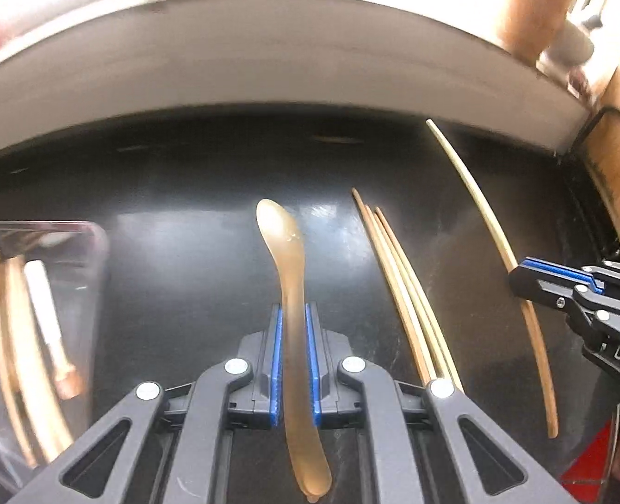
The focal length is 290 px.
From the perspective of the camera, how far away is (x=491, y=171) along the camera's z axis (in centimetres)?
35.8

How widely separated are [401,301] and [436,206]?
0.13 meters

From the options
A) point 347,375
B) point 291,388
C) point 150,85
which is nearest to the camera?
point 347,375

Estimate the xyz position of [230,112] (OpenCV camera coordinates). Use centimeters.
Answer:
(-8.5, -15.1, 27.5)

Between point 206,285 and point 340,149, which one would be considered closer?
point 206,285

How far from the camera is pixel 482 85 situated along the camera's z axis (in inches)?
10.50

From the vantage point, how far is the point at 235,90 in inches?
10.18

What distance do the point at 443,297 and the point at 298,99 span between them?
25.8 centimetres

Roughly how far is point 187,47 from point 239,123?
0.11 meters

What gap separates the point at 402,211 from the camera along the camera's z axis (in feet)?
0.96

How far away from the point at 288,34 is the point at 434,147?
9.65 inches

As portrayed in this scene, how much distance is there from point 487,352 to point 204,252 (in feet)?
0.97

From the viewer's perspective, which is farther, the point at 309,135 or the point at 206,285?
the point at 309,135

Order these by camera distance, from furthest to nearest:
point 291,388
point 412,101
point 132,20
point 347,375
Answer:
1. point 412,101
2. point 132,20
3. point 291,388
4. point 347,375

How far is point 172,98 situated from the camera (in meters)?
0.25

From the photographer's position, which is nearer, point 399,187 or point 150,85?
point 150,85

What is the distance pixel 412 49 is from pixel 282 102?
0.16 m

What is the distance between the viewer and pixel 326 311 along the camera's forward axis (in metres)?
0.24

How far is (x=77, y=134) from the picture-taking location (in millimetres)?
237

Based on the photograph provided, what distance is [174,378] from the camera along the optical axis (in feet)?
0.63

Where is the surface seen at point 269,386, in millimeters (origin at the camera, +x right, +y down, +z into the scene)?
(-11, 40, 76)

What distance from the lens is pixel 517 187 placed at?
360mm

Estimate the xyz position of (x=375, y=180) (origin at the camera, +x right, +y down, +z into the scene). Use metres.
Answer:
(0.074, -0.079, 0.307)
